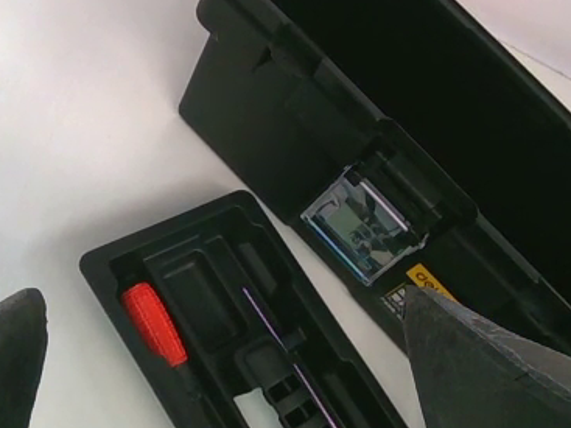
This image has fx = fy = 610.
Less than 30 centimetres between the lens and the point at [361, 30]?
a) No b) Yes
a
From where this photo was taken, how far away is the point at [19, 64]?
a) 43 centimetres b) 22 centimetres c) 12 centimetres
a
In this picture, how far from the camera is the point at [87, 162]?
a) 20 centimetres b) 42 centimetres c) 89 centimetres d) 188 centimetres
b
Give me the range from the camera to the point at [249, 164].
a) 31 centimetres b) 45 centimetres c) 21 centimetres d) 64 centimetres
b
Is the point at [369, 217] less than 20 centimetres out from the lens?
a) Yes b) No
b
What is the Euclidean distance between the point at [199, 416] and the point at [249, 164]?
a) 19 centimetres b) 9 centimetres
a
